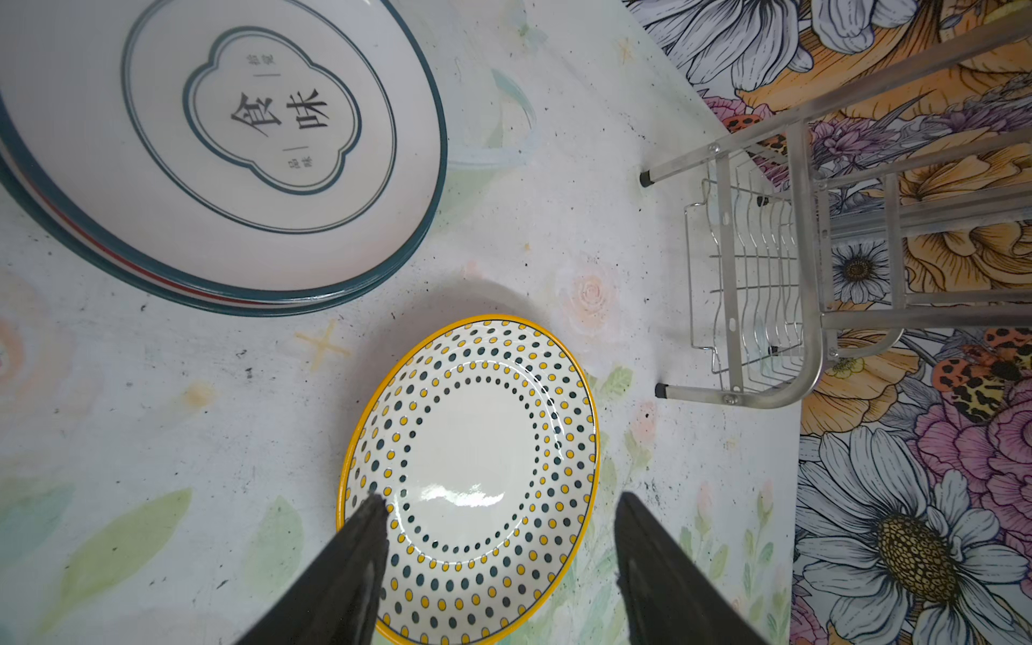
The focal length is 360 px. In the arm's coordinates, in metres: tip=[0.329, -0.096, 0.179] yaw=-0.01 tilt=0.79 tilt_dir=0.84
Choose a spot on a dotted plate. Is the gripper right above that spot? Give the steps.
Dotted plate: pixel (474, 446)
Spot straight below the gripper: (366, 427)
Error right in the image ≈ 0.088 m
Error up in the image ≈ -0.029 m
Image right, in the arm's axes = (cos(yaw), sin(yaw)) = (cos(-0.01), sin(-0.01)) = (1.000, -0.010)
Image up, in the arm's axes = (-sin(yaw), cos(yaw)) = (0.010, 1.000)
Move = error right * image right + error up * image up = 0.088 * (1.000, -0.010) + (-0.029) * (0.010, 1.000) = (0.088, -0.030) m
Target = tip + move = (0.329, -0.096) + (0.088, -0.030) = (0.417, -0.126) m
Distance to move = sqrt(0.088^2 + (-0.030)^2) = 0.093 m
Lined up (within 0.02 m)? 0.093 >= 0.02, so no
